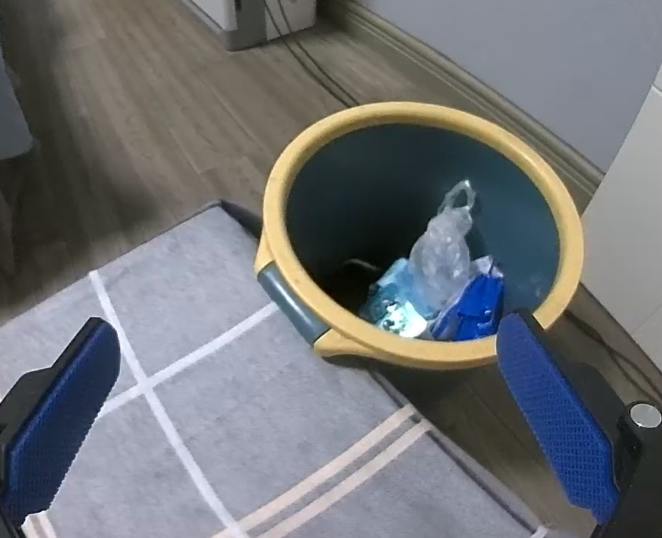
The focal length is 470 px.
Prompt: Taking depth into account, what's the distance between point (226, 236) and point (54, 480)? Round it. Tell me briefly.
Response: Estimated: 0.31 m.

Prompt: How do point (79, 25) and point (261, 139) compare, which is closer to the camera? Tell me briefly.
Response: That's point (261, 139).

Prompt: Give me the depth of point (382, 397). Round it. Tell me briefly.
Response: Close to 0.31 m.

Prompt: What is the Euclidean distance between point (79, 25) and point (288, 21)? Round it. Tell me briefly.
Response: About 0.61 m, straight-line.

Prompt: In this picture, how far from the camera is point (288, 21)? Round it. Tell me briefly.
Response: 0.96 m from the camera.

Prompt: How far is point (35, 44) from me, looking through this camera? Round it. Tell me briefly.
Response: Point (35, 44) sits about 0.97 m away.

